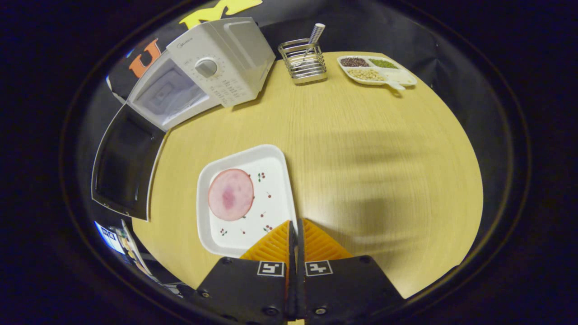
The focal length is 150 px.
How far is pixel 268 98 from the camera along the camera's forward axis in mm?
264

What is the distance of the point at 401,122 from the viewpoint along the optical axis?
0.517ft

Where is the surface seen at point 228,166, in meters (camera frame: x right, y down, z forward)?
(-0.092, -0.001, 0.206)

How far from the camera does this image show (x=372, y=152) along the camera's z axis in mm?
158

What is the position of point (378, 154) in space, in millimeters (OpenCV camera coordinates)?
(111, -17, 154)

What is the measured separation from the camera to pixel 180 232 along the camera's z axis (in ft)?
0.646

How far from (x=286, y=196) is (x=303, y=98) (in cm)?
19.5

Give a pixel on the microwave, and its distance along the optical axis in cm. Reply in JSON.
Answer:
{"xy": [212, 67], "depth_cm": 16.0}

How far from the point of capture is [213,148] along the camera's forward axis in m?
0.248

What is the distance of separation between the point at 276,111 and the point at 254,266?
0.248m

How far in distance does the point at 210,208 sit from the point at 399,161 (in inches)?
10.76

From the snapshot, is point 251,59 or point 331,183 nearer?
point 331,183

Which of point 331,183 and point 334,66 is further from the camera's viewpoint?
point 334,66

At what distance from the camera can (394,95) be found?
0.177 metres

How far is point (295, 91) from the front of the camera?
0.248 meters

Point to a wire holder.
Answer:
(303, 65)

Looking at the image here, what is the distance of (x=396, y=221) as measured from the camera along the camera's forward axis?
0.382 feet

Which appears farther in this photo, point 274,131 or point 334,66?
point 334,66

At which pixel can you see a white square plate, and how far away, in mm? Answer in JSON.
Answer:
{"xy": [266, 212], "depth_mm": 166}

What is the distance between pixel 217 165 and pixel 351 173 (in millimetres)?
189
